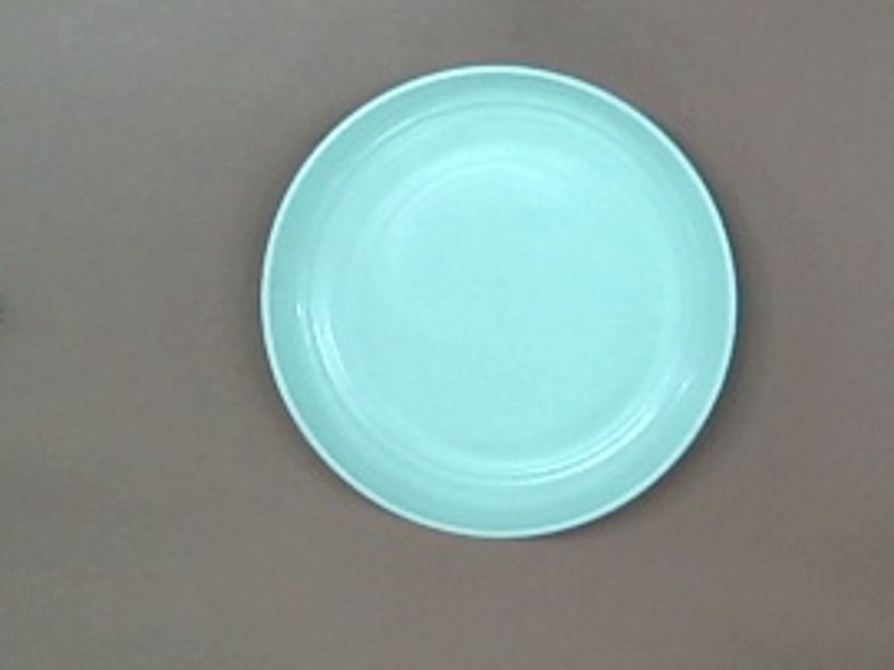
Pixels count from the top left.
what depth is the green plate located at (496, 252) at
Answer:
55.1 centimetres
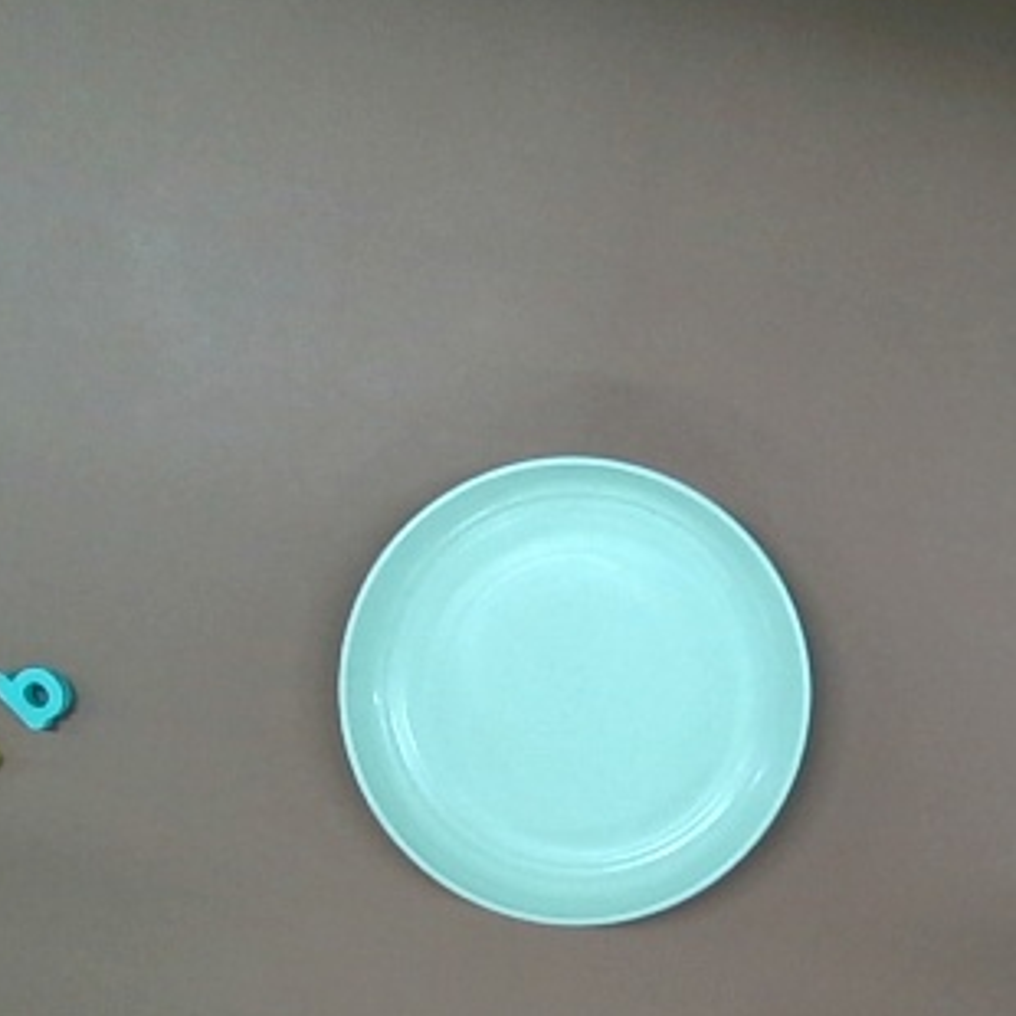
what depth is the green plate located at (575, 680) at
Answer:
55.2 centimetres
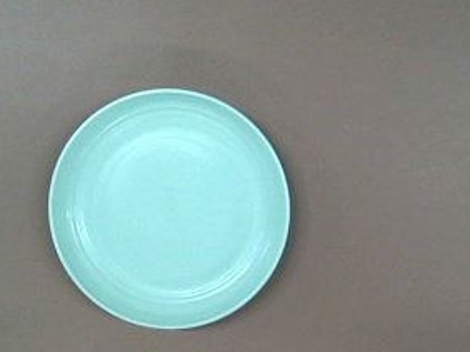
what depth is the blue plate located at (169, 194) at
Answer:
54.7 centimetres
